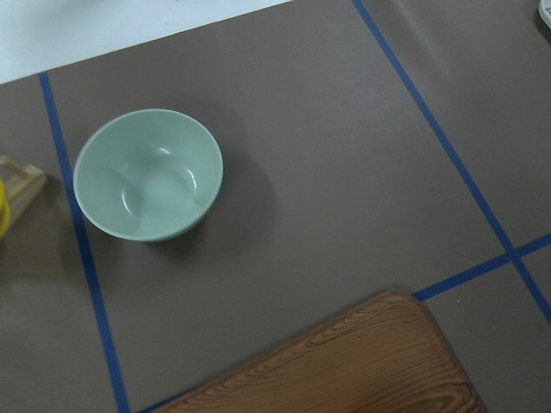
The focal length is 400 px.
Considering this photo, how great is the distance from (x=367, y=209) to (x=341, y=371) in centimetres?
13.9

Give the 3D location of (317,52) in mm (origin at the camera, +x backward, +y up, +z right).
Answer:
(-415, 162, 43)

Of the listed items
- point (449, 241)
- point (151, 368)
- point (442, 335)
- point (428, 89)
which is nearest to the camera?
point (151, 368)

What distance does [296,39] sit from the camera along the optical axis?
420 millimetres

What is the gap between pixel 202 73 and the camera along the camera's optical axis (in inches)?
16.14

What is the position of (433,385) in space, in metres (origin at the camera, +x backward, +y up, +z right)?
(-0.316, -0.140, 0.124)

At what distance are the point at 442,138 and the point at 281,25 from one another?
0.205m

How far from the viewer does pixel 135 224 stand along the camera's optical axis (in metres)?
0.353

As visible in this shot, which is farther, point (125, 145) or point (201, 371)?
point (125, 145)

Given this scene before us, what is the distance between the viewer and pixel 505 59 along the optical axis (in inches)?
16.53

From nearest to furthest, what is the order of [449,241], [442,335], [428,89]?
1. [442,335]
2. [449,241]
3. [428,89]

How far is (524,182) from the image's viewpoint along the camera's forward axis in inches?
14.86

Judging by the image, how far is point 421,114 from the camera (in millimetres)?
396

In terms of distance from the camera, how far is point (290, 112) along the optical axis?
391mm

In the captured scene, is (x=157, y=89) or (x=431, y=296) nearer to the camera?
(x=431, y=296)

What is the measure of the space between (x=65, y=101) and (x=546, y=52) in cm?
50.0

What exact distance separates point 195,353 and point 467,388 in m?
0.218

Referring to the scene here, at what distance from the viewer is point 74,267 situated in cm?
33.9

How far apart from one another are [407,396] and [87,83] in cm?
40.8

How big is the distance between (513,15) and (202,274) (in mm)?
435

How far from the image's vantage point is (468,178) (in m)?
0.375

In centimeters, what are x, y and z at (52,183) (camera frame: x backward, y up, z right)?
(-36.3, 2.3, -20.3)

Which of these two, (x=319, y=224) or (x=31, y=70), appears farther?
(x=31, y=70)
